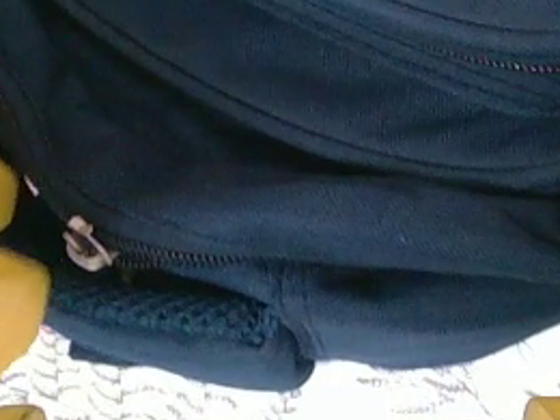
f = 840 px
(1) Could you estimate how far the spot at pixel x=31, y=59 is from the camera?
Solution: roughly 23.2 centimetres
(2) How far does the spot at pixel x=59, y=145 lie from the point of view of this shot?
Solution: roughly 20.6 centimetres
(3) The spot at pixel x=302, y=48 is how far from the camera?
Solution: roughly 20.1 centimetres
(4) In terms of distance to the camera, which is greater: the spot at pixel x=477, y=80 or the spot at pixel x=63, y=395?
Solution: the spot at pixel x=63, y=395
